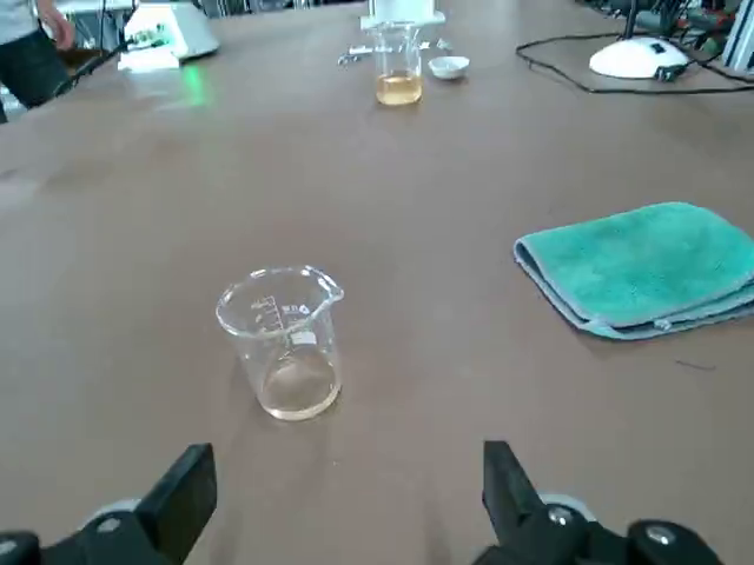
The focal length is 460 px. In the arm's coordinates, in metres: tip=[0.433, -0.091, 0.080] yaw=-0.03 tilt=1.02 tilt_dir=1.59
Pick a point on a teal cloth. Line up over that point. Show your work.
Teal cloth: pixel (641, 268)
Where the gripper would land: (374, 545)
Error right in the image ≈ 0.188 m
Error up in the image ≈ 0.168 m
Image right, in the arm's axes = (cos(yaw), sin(yaw)) = (cos(-0.03), sin(-0.03)) = (1.000, -0.030)
Image up, in the arm's axes = (-sin(yaw), cos(yaw)) = (0.030, 1.000)
Move = error right × image right + error up × image up = 0.188 × (1.000, -0.030) + 0.168 × (0.030, 1.000) = (0.193, 0.162) m
New position = tip + move = (0.433, -0.091) + (0.193, 0.162) = (0.626, 0.071) m
Distance to move = √(0.193² + 0.162²) = 0.252 m
Lined up already (within 0.02 m)? 0.252 ≥ 0.02, so no
